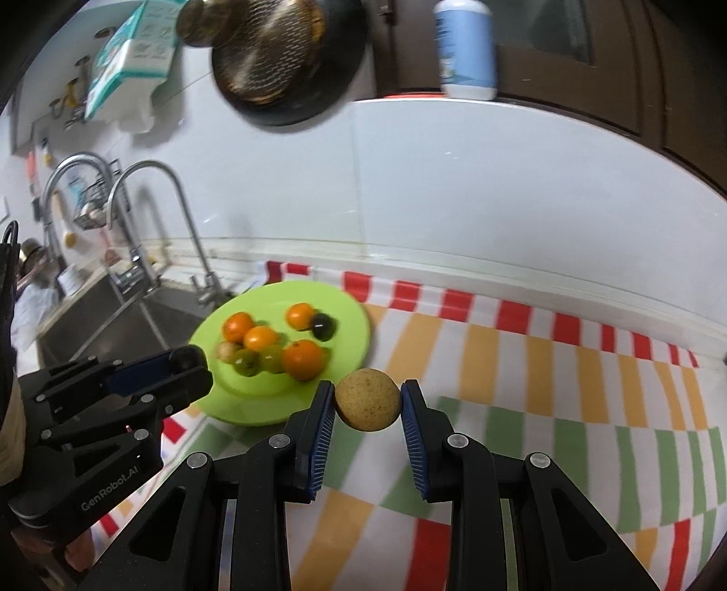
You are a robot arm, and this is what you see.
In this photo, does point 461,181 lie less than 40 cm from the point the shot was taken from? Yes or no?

yes

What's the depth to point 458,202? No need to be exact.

roughly 28 cm

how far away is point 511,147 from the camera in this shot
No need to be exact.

roughly 22 cm

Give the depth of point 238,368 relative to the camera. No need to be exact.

roughly 26 cm

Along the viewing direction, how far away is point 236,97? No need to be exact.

roughly 24 cm

